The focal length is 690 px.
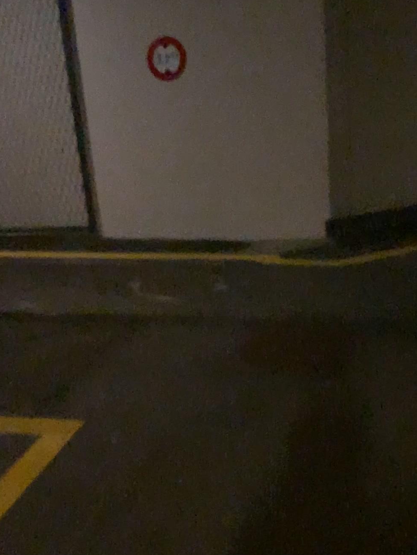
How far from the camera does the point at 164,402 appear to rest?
3.46 m

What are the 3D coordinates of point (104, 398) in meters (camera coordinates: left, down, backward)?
(0.54, 0.63, -3.54)

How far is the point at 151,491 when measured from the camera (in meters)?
2.68

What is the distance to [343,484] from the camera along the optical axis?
263 cm

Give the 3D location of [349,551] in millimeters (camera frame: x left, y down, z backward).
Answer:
(-467, 910, -2241)

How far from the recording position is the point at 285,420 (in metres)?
3.18

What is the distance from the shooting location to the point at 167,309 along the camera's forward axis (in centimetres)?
496

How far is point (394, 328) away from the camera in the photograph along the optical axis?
4.28m

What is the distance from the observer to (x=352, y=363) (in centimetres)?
379

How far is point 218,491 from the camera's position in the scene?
8.68 ft

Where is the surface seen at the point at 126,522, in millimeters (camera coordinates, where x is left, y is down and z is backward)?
(302, 903, -2493)

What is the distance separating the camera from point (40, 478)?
2.84 meters
